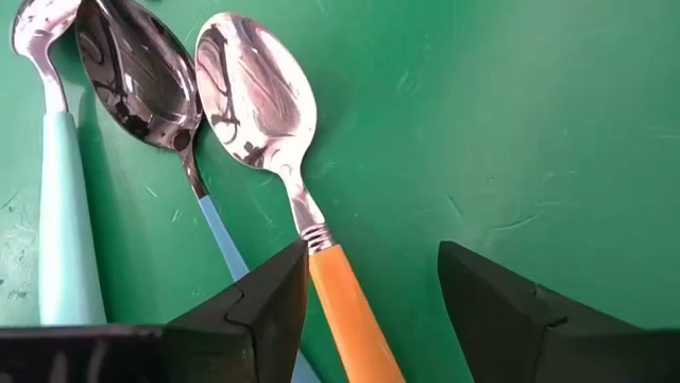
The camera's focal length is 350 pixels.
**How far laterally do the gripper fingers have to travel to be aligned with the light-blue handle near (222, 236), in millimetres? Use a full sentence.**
The lateral offset of the light-blue handle near (222, 236) from the gripper fingertips is 56mm left.

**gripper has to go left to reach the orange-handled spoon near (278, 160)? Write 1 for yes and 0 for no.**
1

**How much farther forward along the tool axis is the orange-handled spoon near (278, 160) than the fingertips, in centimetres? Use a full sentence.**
For the fingertips to be even with the orange-handled spoon near (278, 160), the arm must advance 2.7cm.

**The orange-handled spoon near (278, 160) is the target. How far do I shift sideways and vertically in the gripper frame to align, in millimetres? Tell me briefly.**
It's 34mm left and 24mm up.

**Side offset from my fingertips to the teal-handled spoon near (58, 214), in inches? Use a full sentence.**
The left/right gap between the gripper fingers and the teal-handled spoon near (58, 214) measures 4.9in left.

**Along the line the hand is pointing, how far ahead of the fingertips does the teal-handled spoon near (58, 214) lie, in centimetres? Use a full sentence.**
The gripper's remaining advance to be level with the teal-handled spoon near (58, 214) is 2.8cm.

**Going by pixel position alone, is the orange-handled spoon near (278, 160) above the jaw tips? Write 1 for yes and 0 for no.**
1.

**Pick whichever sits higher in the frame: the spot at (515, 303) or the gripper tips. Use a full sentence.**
The gripper tips are higher in the frame.

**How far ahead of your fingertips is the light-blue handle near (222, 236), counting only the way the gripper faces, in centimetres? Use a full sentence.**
The axial distance from the jaws to the light-blue handle near (222, 236) is 2.1cm.

